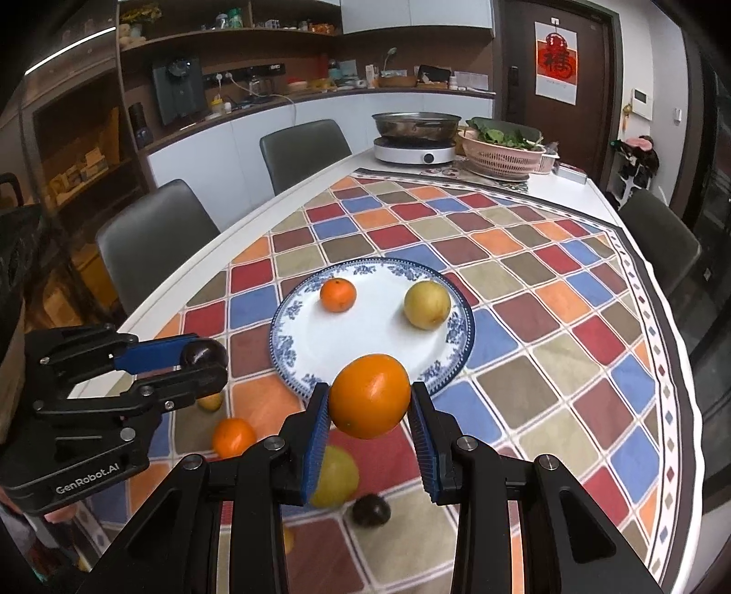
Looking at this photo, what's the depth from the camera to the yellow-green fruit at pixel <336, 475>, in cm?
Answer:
approx. 16.4 cm
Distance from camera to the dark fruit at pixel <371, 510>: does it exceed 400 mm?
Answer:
no
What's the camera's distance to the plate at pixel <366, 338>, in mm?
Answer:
approx. 291 mm
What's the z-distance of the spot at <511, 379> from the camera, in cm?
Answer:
approx. 24.3 cm
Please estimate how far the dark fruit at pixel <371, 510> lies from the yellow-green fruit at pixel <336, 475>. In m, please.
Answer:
approx. 0.036 m
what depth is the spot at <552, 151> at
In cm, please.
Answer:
approx. 65.3 cm
